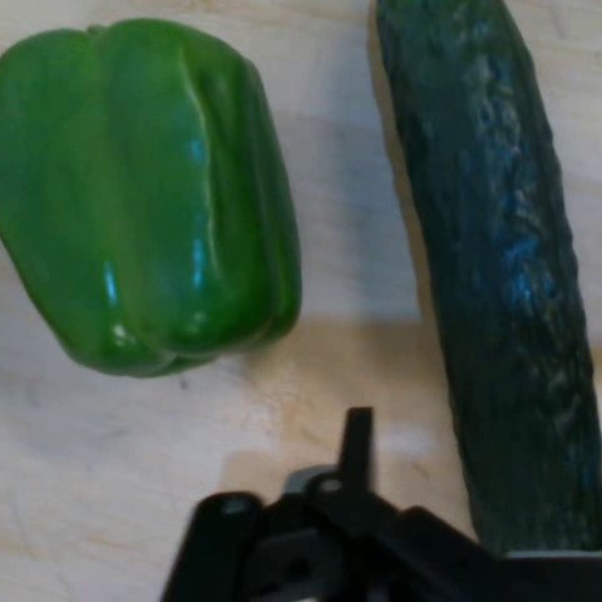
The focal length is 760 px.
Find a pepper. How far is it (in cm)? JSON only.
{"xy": [141, 203], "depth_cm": 17.3}
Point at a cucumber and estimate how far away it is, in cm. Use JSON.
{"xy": [474, 132], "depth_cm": 18.1}
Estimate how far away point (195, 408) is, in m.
0.230
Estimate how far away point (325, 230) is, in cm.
22.9
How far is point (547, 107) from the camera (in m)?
0.221
